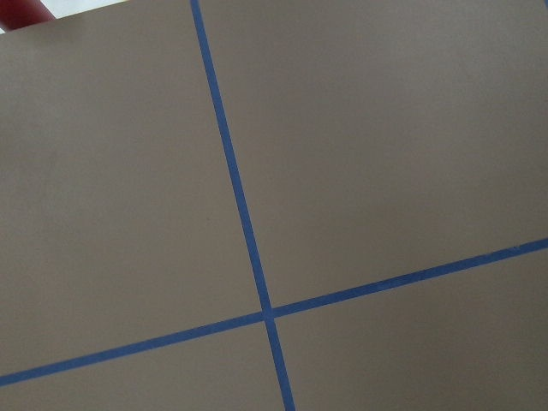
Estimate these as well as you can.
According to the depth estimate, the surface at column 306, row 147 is 43.7 centimetres from the camera.
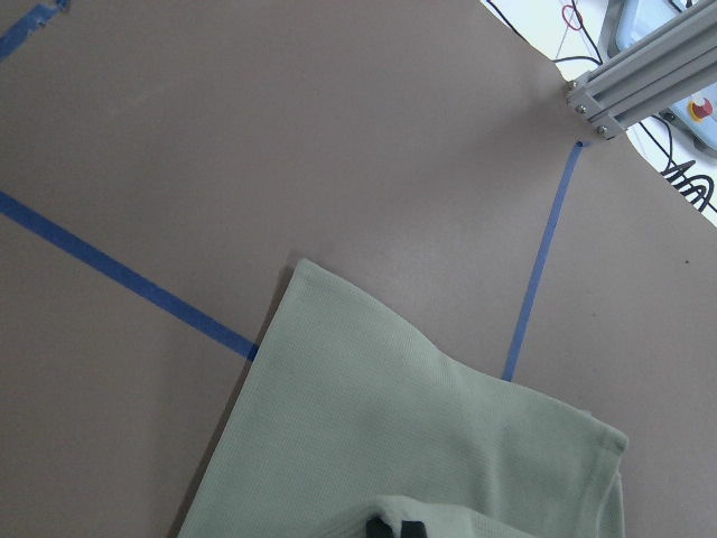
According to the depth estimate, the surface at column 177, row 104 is 33.4 centimetres from the camera.
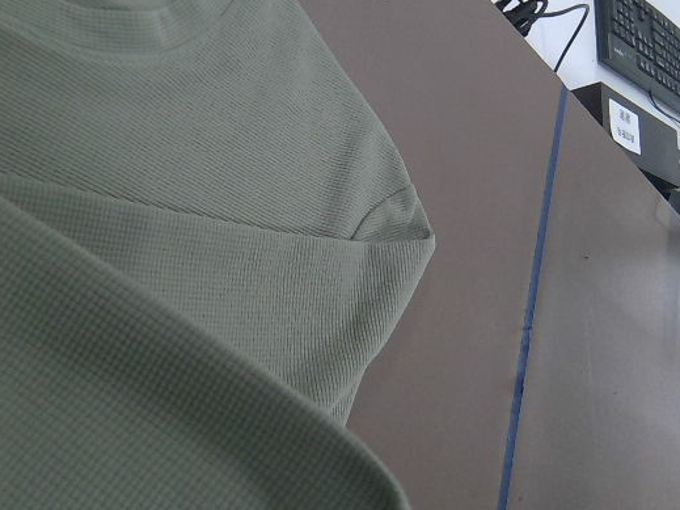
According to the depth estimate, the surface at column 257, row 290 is 29.8 centimetres from the camera.
